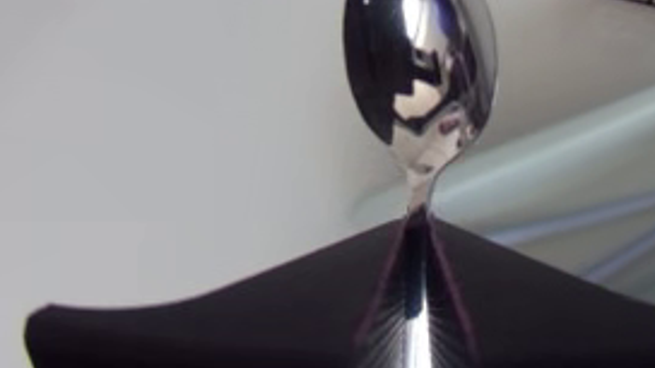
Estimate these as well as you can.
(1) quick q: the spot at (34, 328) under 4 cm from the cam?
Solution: no
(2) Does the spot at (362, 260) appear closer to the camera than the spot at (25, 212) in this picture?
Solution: yes
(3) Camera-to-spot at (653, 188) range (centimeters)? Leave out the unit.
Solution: 23.7
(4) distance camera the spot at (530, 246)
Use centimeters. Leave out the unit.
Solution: 22.7
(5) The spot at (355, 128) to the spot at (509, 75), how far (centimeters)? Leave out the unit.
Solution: 8.0
